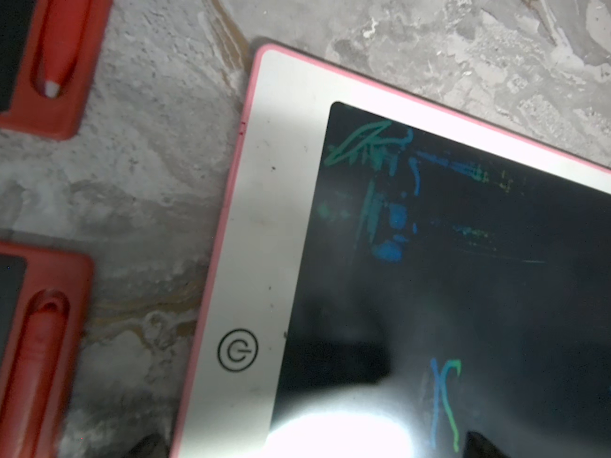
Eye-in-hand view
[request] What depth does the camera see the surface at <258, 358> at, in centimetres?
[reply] 10.8 cm.
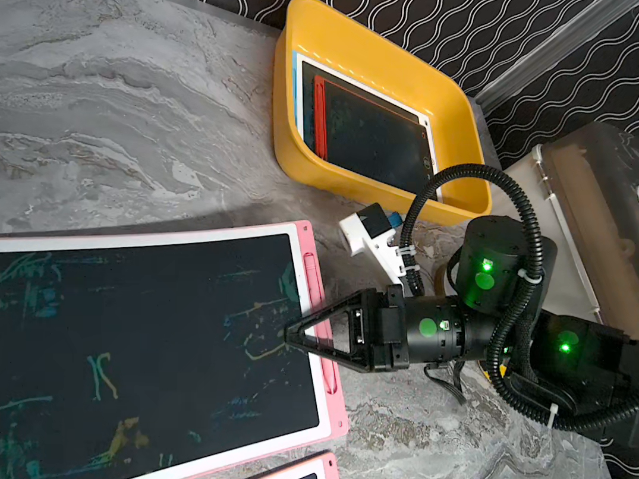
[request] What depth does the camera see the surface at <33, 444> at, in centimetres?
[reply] 29.2 cm.
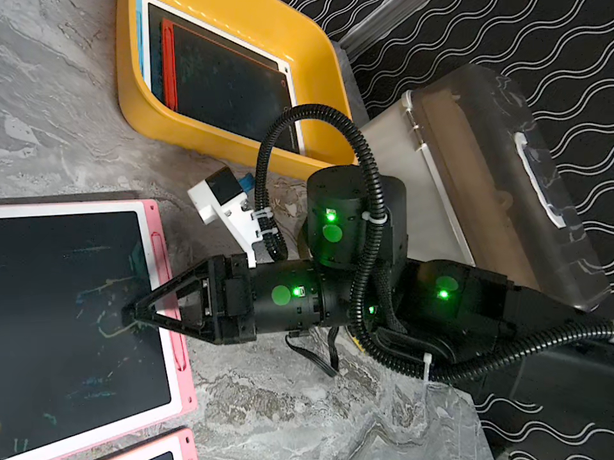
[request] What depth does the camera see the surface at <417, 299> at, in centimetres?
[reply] 33.1 cm.
